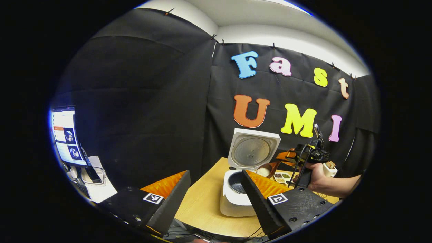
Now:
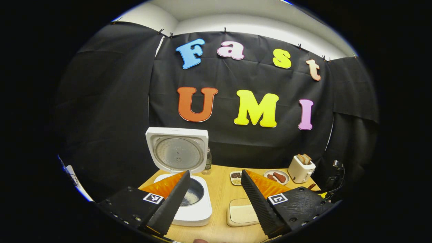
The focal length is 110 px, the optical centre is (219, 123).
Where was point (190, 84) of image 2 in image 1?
[246, 93]
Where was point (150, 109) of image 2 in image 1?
[206, 111]
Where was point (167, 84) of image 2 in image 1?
[224, 89]
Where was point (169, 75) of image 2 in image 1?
[226, 82]
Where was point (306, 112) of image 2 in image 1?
[336, 126]
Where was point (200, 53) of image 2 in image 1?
[254, 65]
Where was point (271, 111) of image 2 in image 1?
[310, 124]
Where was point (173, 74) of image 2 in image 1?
[229, 81]
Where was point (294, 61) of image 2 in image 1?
[330, 80]
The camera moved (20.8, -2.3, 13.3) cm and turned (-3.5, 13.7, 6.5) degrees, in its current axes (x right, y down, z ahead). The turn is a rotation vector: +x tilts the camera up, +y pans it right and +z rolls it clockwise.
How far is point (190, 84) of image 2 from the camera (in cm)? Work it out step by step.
Match in image 1: (246, 93)
Lens distortion: too large to triangulate
Depth: about 79.6 cm
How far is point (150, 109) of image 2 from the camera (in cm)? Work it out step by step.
Match in image 1: (206, 111)
Lens distortion: too large to triangulate
Depth: about 79.8 cm
